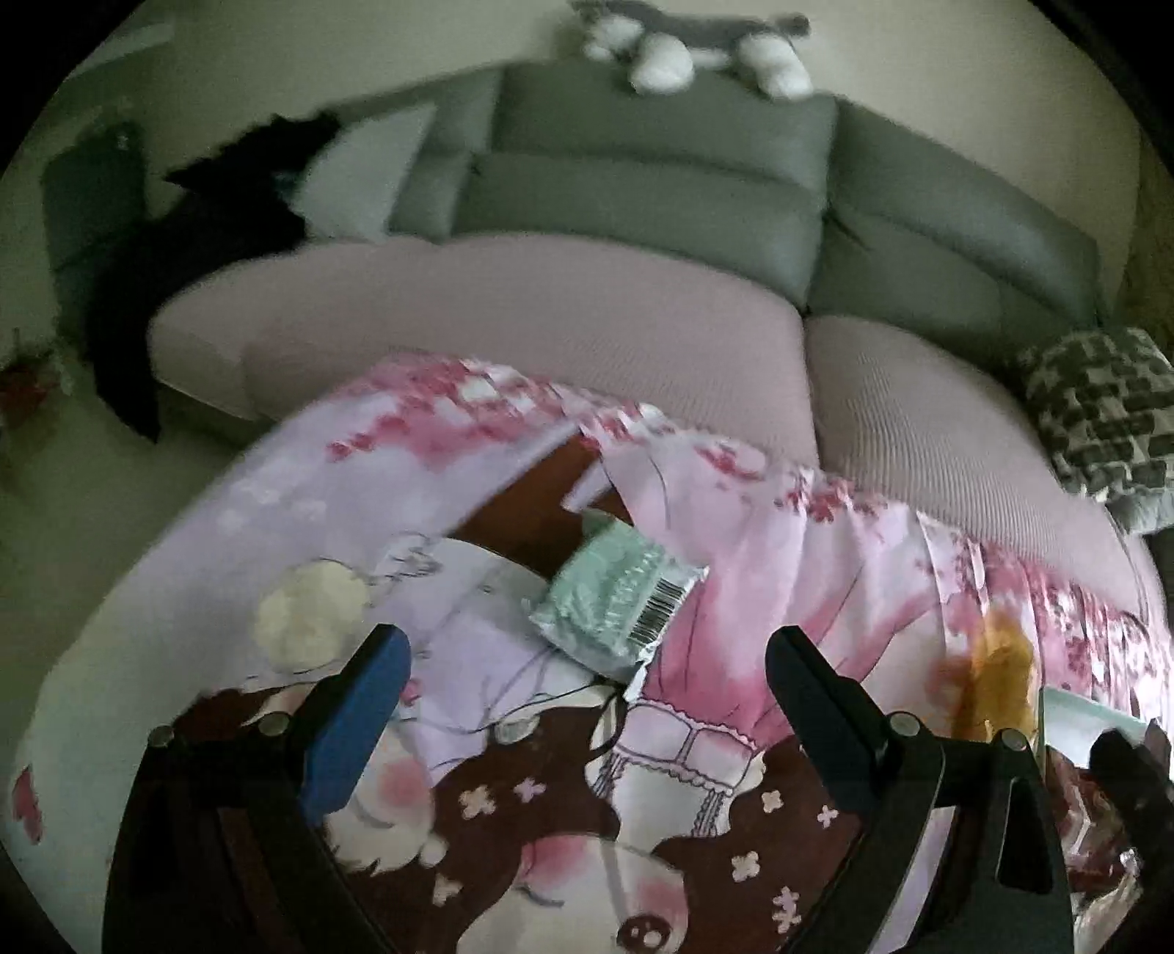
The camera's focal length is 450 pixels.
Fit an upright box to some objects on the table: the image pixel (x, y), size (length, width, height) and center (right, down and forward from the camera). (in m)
- green snack packet: [610, 607]; [0.059, 0.057, 0.028]; [0.010, 0.055, 0.189] m

